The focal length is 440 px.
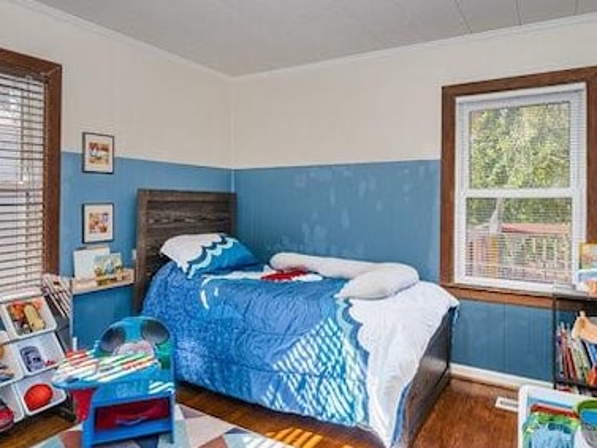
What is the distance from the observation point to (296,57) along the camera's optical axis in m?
3.61

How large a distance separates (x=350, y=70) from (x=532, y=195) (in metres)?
1.74

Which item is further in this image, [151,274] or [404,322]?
[151,274]

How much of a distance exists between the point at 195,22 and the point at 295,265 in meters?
1.89

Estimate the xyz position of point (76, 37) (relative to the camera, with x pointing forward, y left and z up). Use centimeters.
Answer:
(294, 148, 126)

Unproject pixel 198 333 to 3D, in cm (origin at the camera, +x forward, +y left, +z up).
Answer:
(295, 65, -71)

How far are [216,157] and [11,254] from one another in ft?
6.09

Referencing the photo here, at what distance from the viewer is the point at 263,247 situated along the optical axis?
408cm

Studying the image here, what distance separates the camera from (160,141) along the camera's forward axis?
356 centimetres

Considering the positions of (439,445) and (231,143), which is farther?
(231,143)

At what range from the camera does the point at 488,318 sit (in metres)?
3.04

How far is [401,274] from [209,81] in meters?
2.52

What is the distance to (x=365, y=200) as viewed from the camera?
3545 millimetres

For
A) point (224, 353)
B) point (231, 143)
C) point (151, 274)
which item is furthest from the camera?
point (231, 143)

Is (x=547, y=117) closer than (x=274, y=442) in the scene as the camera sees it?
No

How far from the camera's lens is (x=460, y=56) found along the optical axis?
122 inches

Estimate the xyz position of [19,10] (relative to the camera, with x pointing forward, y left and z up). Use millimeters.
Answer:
(2656, 1680, 1300)

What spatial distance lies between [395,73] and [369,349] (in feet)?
7.16

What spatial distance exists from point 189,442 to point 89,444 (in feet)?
1.58

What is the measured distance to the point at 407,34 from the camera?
9.95ft

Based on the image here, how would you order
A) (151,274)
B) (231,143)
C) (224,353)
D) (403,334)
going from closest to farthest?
(403,334) → (224,353) → (151,274) → (231,143)

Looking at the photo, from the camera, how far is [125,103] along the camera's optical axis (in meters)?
3.28

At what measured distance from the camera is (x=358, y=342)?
2.29 m
